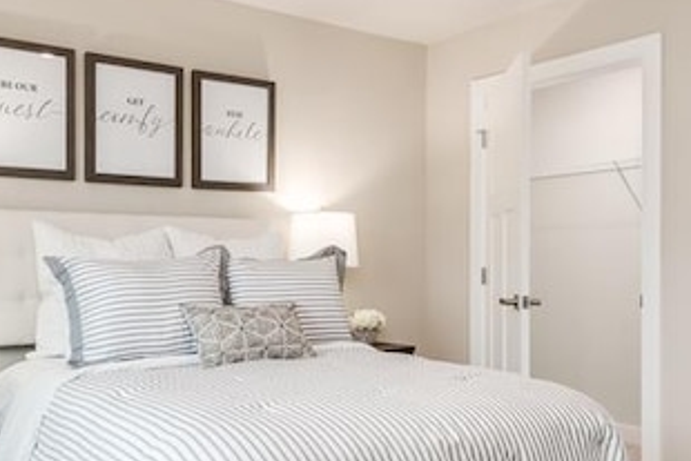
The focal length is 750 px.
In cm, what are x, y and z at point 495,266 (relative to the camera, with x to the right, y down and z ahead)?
(82, 20, 423)

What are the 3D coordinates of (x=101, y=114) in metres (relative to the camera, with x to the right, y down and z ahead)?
(-1.14, -0.54, 3.46)

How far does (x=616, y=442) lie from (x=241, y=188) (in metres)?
2.31

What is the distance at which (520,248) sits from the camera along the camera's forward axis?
3655mm

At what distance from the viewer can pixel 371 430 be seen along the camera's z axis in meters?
1.81

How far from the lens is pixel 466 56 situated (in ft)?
15.1

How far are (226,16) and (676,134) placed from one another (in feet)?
7.39

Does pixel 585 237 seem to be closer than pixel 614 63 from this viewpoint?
No

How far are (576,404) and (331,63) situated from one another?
2.67m

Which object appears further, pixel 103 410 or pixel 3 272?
pixel 3 272

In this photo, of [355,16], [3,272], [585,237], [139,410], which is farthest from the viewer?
[585,237]

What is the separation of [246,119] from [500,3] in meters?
1.48

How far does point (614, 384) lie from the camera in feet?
15.9

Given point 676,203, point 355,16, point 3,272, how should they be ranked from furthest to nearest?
1. point 355,16
2. point 676,203
3. point 3,272

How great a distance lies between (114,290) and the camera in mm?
2698

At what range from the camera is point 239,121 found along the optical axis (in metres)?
3.93

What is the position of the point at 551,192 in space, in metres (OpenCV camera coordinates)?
(1.38, -0.25, 5.26)

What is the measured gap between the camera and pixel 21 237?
3086 millimetres

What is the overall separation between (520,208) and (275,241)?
3.87 feet

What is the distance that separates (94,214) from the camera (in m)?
3.31

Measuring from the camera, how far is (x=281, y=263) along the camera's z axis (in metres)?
3.26

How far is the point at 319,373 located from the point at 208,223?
1.40m

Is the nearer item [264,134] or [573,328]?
[264,134]
